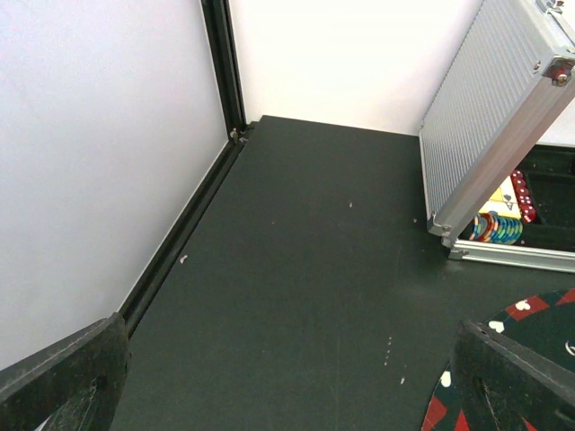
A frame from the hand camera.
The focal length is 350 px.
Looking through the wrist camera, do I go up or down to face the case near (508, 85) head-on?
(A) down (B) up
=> (B) up
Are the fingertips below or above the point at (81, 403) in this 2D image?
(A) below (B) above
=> (B) above
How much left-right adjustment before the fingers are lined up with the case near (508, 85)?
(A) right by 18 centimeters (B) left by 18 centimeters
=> (A) right by 18 centimeters
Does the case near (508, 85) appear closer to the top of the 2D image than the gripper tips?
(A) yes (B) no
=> (A) yes
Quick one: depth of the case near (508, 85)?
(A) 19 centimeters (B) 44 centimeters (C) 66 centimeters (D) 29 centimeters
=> (D) 29 centimeters
